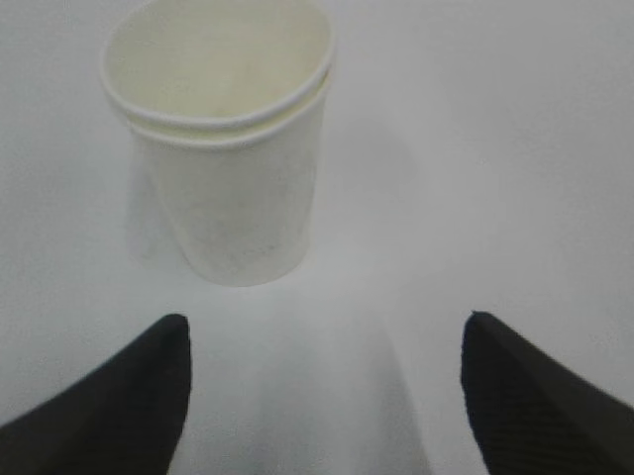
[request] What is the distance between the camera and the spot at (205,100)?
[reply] 18.7 centimeters
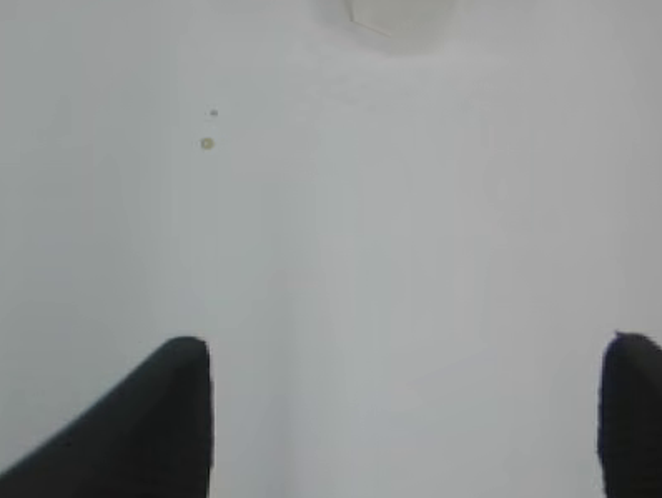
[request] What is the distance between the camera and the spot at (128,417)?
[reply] 9.6 centimeters
